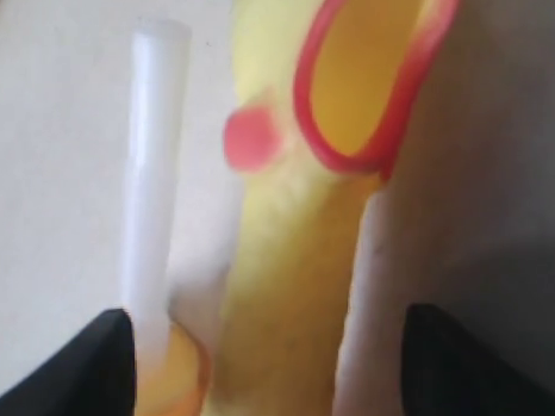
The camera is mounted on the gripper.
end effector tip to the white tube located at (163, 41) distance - 0.09 metres
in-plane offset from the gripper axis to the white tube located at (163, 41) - 0.03 metres to the left, 0.05 metres up
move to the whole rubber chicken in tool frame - 0.01 metres to the right, 0.07 metres up, 0.02 metres back
